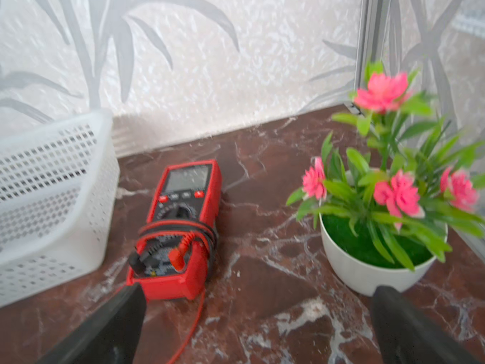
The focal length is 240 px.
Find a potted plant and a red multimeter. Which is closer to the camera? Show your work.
Potted plant: pixel (385, 231), depth ≈ 16.6 cm
Red multimeter: pixel (184, 228), depth ≈ 25.9 cm
Comparison: 16.6 < 25.9
Answer: potted plant
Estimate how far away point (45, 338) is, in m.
0.262
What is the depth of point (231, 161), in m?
0.423
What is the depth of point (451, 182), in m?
0.153
